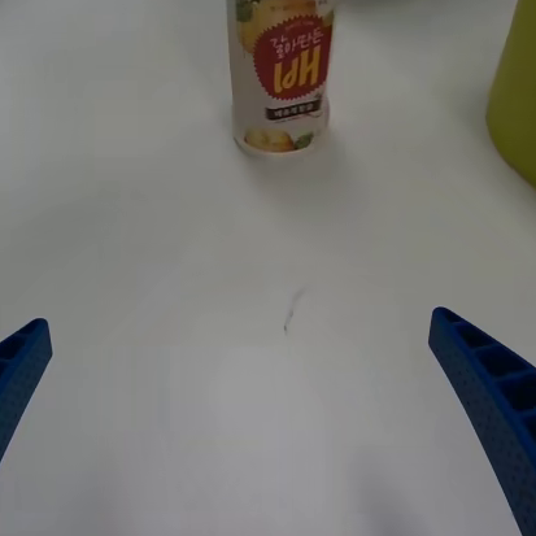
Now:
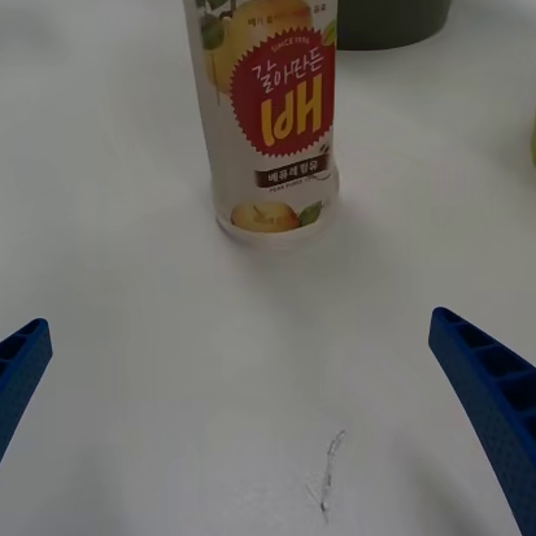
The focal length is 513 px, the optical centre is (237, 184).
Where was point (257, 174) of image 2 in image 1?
[267, 110]
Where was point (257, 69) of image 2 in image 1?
[274, 40]
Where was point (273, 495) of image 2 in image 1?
[256, 318]
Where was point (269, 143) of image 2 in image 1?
[277, 90]
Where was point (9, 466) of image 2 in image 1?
[92, 289]
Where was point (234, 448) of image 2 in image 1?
[235, 290]
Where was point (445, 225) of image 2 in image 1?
[404, 157]
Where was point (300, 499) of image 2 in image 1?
[273, 321]
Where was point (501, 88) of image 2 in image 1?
[480, 45]
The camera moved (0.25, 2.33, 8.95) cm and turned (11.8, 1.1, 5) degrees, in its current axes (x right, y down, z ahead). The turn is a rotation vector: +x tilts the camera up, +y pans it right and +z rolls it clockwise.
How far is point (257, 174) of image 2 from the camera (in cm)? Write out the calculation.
Match in image 1: (267, 110)
Lens distortion: small
Without the rotation = (267, 110) rotated by (-11.8, -1.1, -5) degrees = (255, 214)
Shift in y = 214 - 174 = 40 px
Pixels from centre = 214 - 184 = 30 px
Depth = (focal length × move down - pixels from centre × move ahead) / shift = (513 × 2.33 - 30 × 8.95) / 40 = (1195.29 - 268.5) / 40 = 926.79 / 40 = 23.2 cm
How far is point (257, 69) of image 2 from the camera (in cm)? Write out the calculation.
Match in image 1: (274, 40)
Lens distortion: small
Without the rotation = (274, 40) rotated by (-11.8, -1.1, -5) degrees = (255, 147)
Shift in y = 147 - 69 = 78 px
Pixels from centre = 147 - 184 = -37 px
Depth = (focal length × move down - pixels from centre × move ahead) / shift = (513 × 2.33 - (-37) × 8.95) / 78 = (1195.29 - (-331.15)) / 78 = 1526.44 / 78 = 19.6 cm
